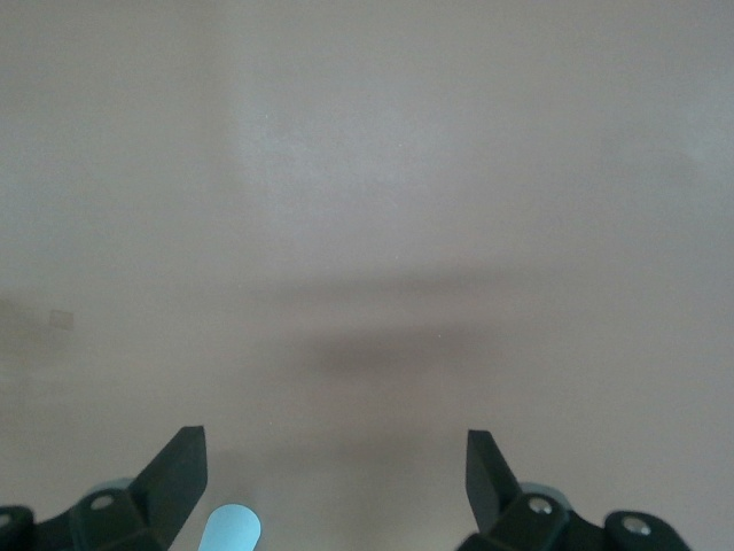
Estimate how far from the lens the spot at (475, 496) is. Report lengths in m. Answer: 0.135 m
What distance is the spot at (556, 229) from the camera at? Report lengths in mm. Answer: 567 mm
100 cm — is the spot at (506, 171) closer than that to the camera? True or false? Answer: true
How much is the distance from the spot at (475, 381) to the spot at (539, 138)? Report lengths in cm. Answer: 32.4 cm
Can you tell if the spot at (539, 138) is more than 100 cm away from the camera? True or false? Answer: false
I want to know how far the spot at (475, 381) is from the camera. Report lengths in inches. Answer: 23.4 in
